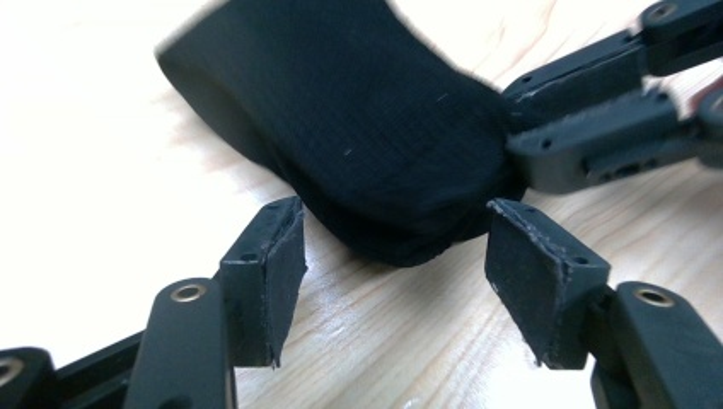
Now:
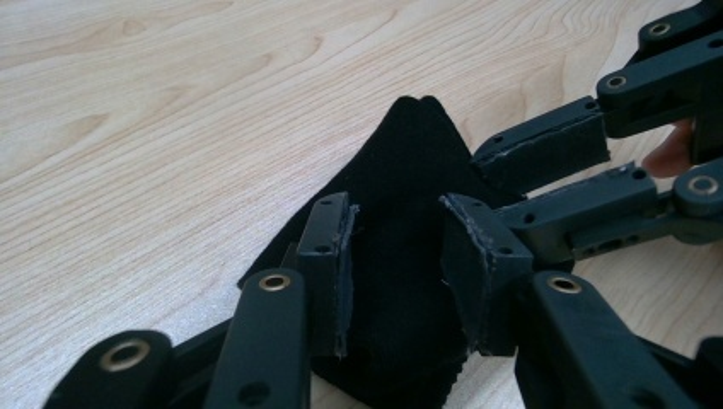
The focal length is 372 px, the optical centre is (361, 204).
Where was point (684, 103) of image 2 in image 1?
moved
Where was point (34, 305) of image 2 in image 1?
out of view
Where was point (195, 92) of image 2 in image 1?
out of view
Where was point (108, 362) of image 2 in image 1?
on the gripper
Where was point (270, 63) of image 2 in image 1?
out of view
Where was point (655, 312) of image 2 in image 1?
[601, 224]
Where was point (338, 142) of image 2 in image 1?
hidden
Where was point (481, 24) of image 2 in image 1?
out of view
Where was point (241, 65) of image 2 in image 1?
out of view
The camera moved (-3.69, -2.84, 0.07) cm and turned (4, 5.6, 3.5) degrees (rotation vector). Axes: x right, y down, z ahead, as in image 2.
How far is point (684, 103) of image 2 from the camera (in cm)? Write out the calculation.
Same point in image 1: it moved, so can't triangulate
Depth by eye ≈ 10.9 cm
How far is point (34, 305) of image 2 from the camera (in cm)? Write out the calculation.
Same point in image 1: out of view, so can't triangulate
Depth by eye ≈ 11.0 cm
